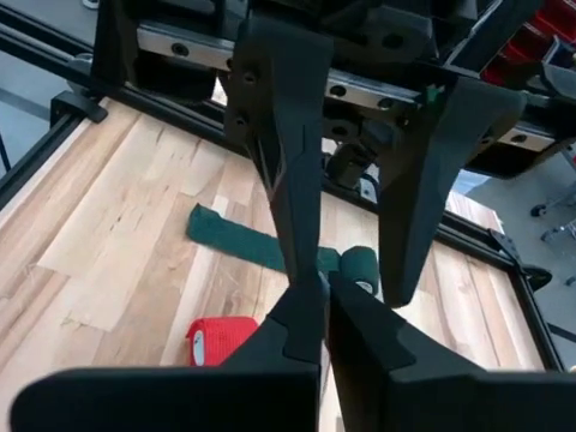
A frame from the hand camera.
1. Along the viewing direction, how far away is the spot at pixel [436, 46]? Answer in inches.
5.5
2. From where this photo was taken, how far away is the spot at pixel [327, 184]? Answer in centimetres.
59.4
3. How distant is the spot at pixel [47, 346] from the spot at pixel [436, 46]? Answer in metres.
0.340
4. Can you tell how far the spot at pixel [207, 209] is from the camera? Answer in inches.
18.2
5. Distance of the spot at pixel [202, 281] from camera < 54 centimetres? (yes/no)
yes
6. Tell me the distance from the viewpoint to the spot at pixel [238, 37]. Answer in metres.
0.125
